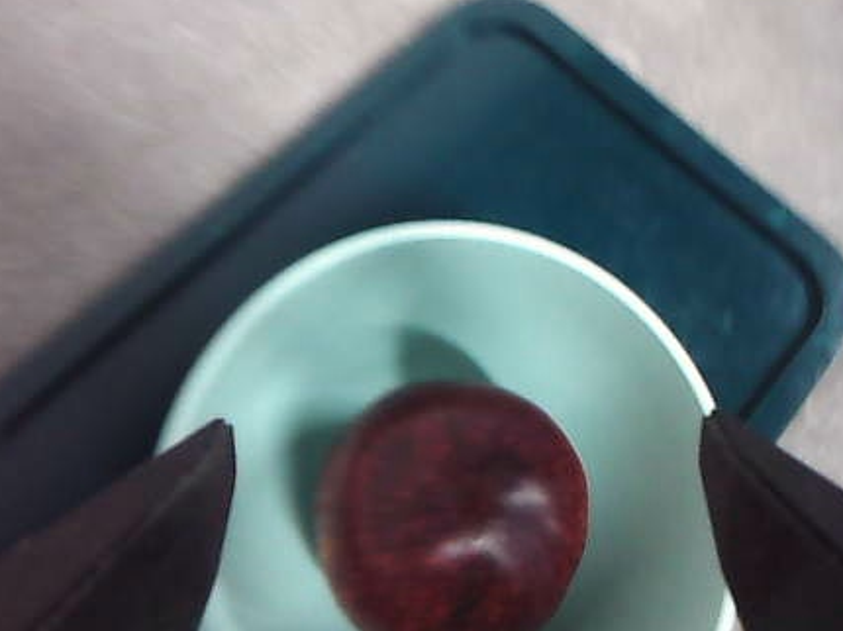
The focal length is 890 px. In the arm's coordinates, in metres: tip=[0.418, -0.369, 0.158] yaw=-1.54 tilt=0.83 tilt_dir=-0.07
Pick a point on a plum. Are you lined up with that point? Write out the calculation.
Plum: pixel (451, 518)
Going straight down, the gripper lands at: (444, 518)
Error right in the image ~ 0.002 m
Error up in the image ~ 0.000 m
Image right, in the arm's axes = (cos(yaw), sin(yaw)) = (cos(-1.54), sin(-1.54)) = (0.031, -1.000)
Image up, in the arm's axes = (-sin(yaw), cos(yaw)) = (1.000, 0.031)
Move = error right * image right + error up * image up = 0.002 * (0.031, -1.000) + 0.000 * (1.000, 0.031) = (0.000, -0.002) m
New position = tip + move = (0.418, -0.369) + (0.000, -0.002) = (0.418, -0.371) m
Distance to move = sqrt(0.000**2 + (-0.002)**2) = 0.002 m
Lined up (within 0.02 m)? 0.002 < 0.02, so yes
